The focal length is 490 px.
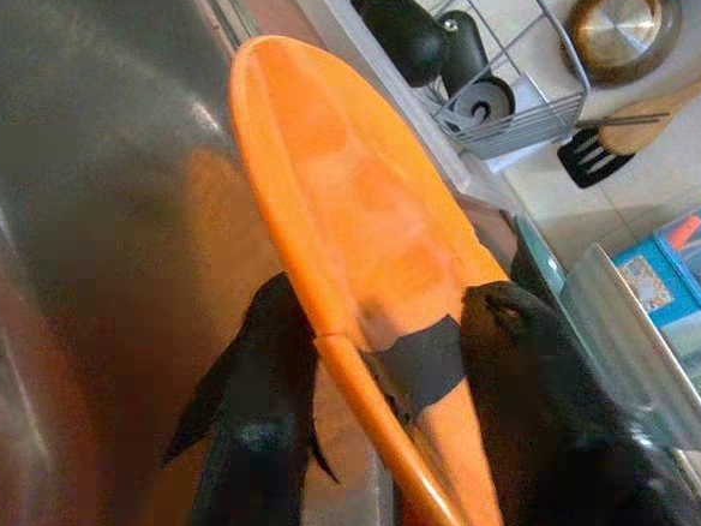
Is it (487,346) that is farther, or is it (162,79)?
(162,79)

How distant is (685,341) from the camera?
58.4 cm

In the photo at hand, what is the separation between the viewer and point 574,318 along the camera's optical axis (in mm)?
360

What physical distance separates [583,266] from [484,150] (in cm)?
24.3

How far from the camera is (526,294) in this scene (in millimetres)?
86

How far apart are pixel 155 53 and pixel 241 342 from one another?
5.97 inches

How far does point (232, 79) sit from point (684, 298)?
627 mm

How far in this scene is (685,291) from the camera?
1.824ft

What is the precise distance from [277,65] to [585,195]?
0.689 m

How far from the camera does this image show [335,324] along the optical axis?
0.069 meters

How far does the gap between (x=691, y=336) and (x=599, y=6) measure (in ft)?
1.423

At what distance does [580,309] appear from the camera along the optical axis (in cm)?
35.4

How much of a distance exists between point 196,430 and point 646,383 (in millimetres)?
317

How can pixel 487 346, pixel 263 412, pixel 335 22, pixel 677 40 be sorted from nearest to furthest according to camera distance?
pixel 263 412, pixel 487 346, pixel 335 22, pixel 677 40

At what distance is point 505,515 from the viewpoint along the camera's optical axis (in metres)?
0.069

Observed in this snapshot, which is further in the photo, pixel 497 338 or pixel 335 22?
pixel 335 22

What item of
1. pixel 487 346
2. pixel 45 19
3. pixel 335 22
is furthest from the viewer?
pixel 335 22

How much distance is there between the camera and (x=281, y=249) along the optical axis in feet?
0.238

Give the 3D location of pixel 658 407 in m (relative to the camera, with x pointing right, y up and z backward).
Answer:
(0.193, -0.091, -0.301)

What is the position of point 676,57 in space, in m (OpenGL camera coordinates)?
(0.421, 0.266, -0.619)

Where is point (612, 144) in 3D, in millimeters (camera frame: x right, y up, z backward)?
(348, 157, -637)

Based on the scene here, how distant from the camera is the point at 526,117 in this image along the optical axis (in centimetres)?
46.1

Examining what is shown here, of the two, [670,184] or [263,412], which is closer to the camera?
[263,412]
